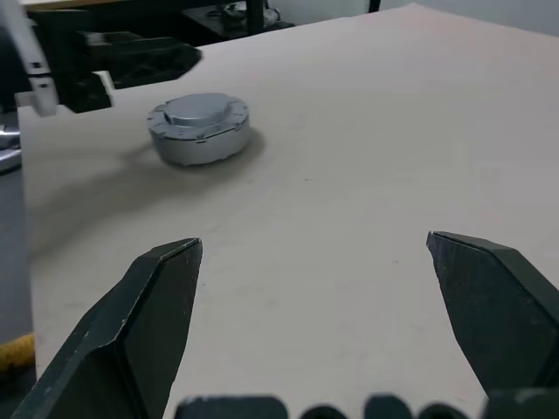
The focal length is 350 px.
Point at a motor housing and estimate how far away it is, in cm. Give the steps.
Pixel: (200, 127)
Edges: (150, 136), (249, 122)
Span in pixels = √((249 - 150)² + (136 - 122)²) = 100 px
Physical span ≈ 8.5 cm
Distance from the camera = focal length × physical span / span in pixels = 350 × 8.5 / 100 = 29.8 cm
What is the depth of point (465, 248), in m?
0.085
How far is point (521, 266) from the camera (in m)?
0.072
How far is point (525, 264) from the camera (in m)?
0.072
